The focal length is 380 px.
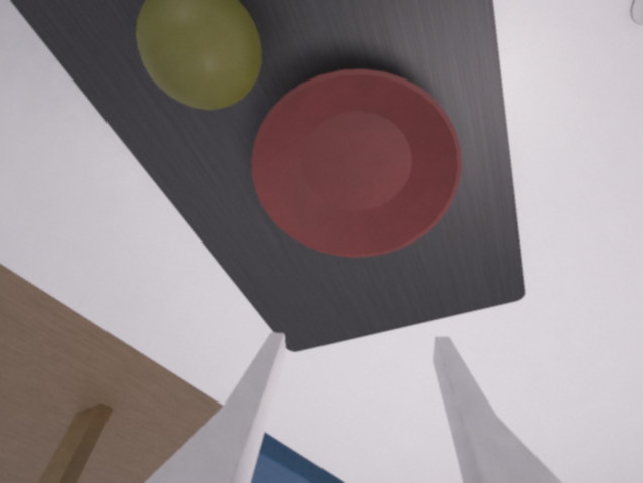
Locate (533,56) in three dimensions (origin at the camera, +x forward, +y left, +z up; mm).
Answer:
(233, -135, 117)

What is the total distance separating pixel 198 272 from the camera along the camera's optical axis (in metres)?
0.371

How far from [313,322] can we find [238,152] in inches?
7.80

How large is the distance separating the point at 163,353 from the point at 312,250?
0.787 feet

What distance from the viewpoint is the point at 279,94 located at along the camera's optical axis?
258mm

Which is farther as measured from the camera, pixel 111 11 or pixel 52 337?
pixel 52 337

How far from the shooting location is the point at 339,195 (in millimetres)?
300

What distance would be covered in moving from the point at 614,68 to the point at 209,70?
9.79 inches

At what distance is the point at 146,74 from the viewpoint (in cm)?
25.7

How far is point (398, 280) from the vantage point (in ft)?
1.180

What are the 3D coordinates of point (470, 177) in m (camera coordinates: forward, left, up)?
(0.286, -0.115, 0.049)

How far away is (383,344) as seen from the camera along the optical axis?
42.8 centimetres

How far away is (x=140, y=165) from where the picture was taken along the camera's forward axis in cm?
30.2

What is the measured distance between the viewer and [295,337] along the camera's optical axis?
1.387 feet

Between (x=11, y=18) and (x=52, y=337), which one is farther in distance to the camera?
(x=52, y=337)

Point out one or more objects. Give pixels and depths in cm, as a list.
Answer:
- ball (200, 50): 18.7 cm
- plate (357, 163): 28.1 cm

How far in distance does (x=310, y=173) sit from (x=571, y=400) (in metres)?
0.477
